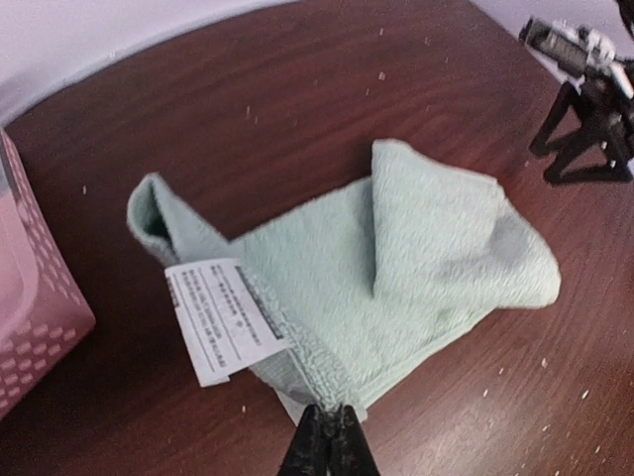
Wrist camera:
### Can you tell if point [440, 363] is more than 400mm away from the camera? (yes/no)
No

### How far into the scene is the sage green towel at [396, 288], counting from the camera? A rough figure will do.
Approx. 192mm

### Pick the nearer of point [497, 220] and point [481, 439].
Point [481, 439]

